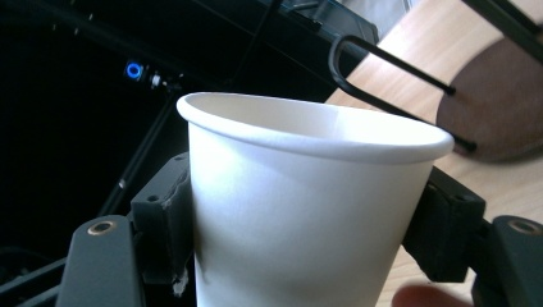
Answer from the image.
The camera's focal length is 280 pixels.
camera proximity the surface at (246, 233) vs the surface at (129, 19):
the surface at (246, 233)
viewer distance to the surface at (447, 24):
30.6 centimeters
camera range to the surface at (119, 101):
126.6 centimeters
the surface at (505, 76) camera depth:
20.3 centimeters
